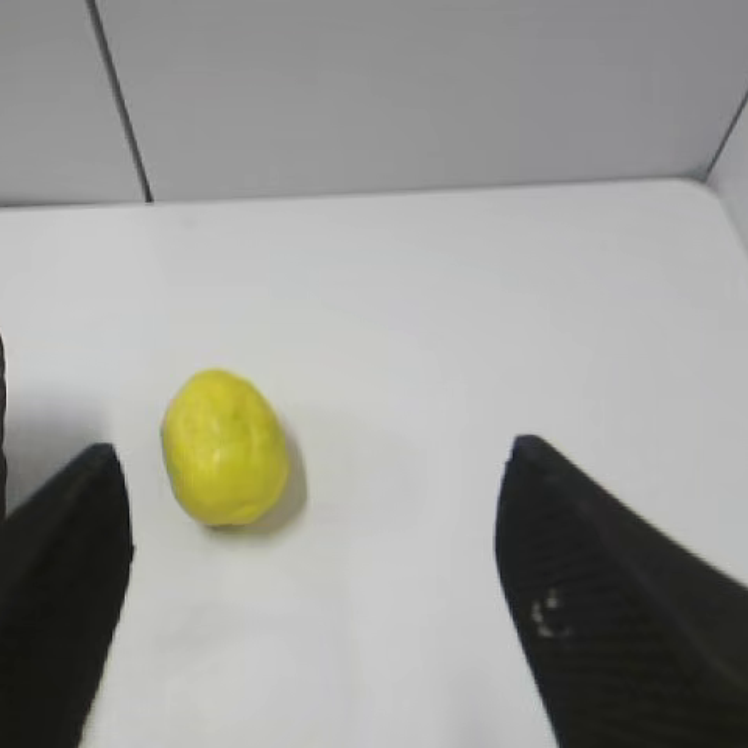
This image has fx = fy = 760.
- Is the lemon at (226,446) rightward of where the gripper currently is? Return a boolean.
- False
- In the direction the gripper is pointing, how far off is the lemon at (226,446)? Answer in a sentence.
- Along where the gripper points, the separation between its tips and the lemon at (226,446) is 207 mm.
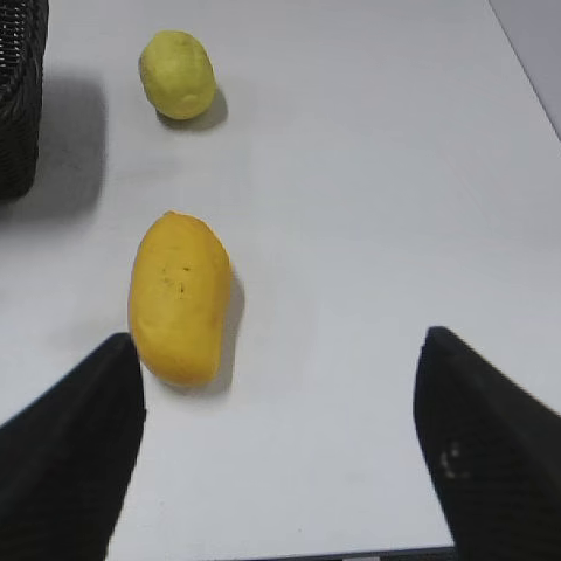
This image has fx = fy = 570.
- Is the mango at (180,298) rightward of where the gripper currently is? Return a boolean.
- False
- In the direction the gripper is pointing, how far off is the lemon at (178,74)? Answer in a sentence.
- Along where the gripper points, the separation between its tips and the lemon at (178,74) is 353 mm.
